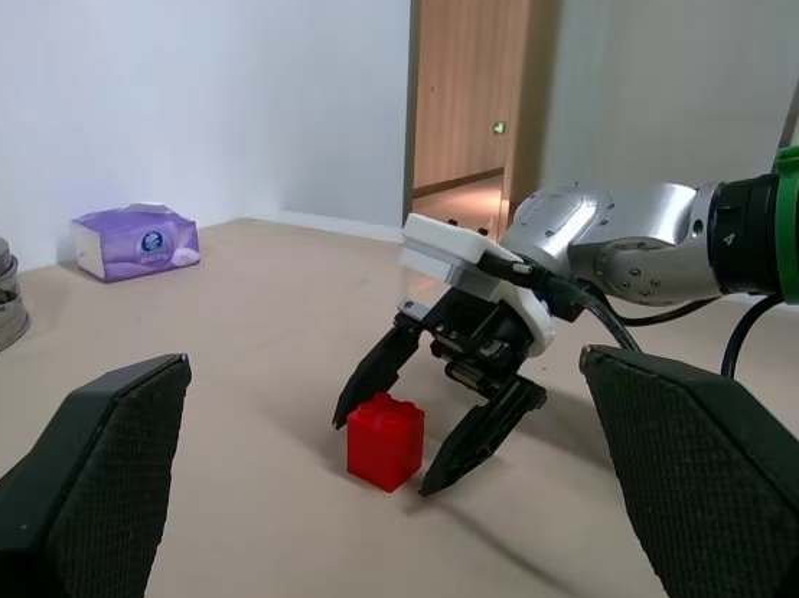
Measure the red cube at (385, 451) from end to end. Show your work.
Physical size ≈ 5.2 cm
Opposite edges: (385, 394), (385, 490)
Size in the image = 490 - 394 = 96 px
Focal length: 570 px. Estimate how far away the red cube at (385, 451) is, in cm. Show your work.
Depth = focal length × physical size / size in the image = 570 × 5.2 / 96 = 30.9 cm
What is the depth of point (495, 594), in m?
0.239
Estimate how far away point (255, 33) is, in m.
0.872
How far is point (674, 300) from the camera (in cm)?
29.8
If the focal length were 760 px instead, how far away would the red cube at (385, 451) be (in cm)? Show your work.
Depth = focal length × physical size / size in the image = 760 × 5.2 / 96 = 41.2 cm
